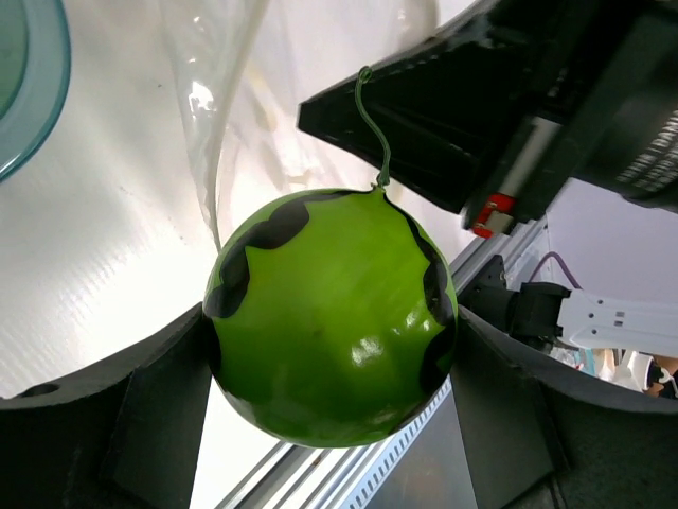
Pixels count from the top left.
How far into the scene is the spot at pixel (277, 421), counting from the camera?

0.107 m

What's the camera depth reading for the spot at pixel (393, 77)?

0.151 m

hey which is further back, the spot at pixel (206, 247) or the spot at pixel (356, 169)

the spot at pixel (356, 169)

